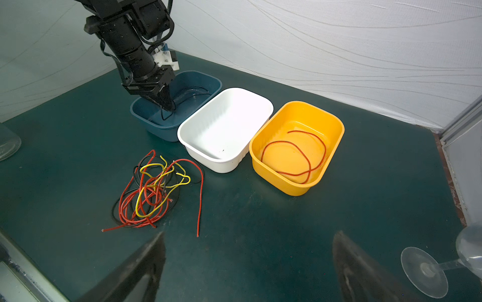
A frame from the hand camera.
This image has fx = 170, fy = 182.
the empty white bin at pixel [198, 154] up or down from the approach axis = Down.
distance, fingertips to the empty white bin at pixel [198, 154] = 11.1 inches.
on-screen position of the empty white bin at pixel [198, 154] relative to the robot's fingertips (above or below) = Above.
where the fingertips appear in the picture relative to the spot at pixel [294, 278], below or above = Above.
